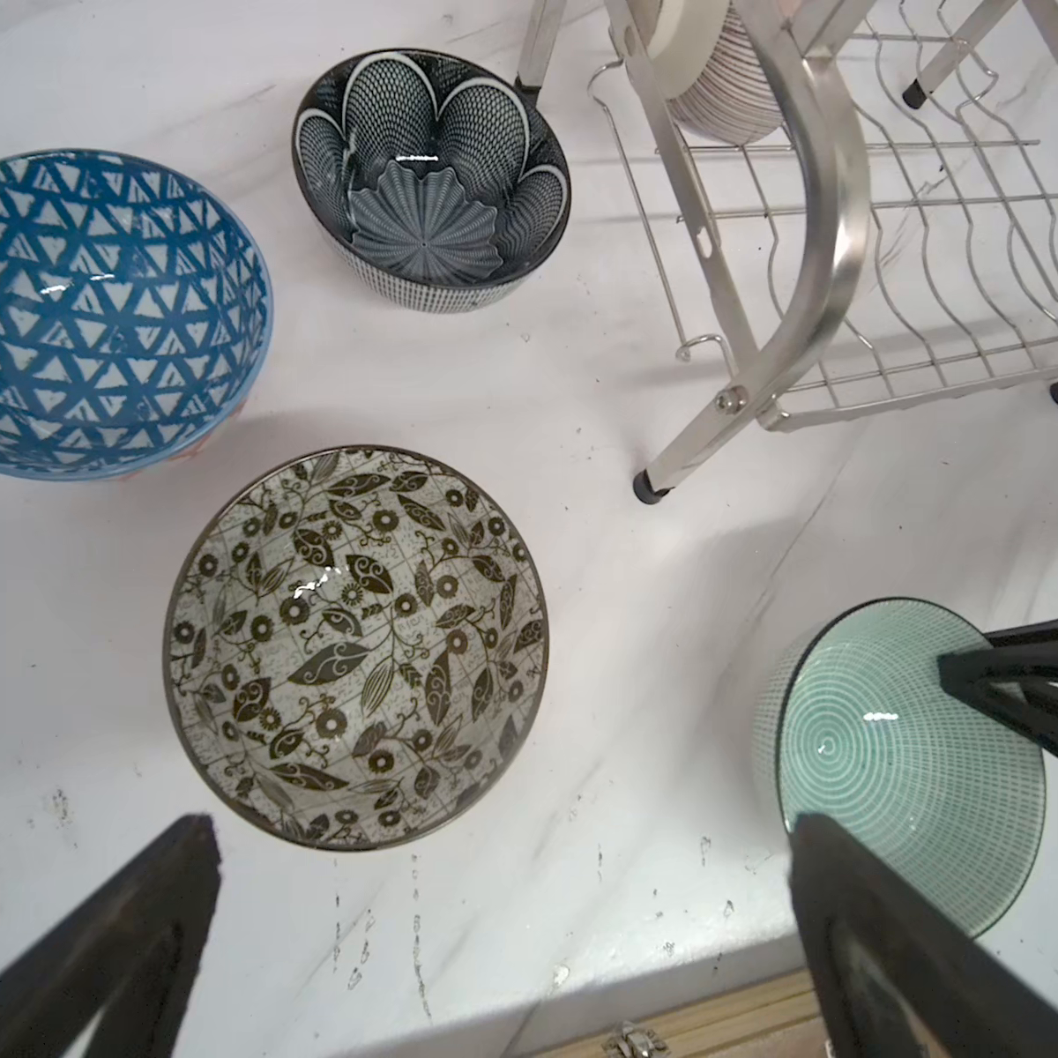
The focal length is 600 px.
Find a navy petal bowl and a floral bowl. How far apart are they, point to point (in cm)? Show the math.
Navy petal bowl: pixel (432, 177), depth ≈ 29.0 cm
Floral bowl: pixel (354, 646), depth ≈ 23.1 cm
Gap in the image plane ≈ 20.3 cm
Depth gap = 29.0 - 23.1 = 5.9 cm
Straight-line distance = √(gap in the image plane² + depth gap²) = √(20.3² + 5.9²) = 21.1 cm
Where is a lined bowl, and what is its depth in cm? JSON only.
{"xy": [722, 100], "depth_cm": 25.4}
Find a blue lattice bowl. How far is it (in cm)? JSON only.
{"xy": [67, 312], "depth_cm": 23.5}
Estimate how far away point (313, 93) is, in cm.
24.0
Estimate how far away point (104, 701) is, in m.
0.21
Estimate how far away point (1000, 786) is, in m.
0.23
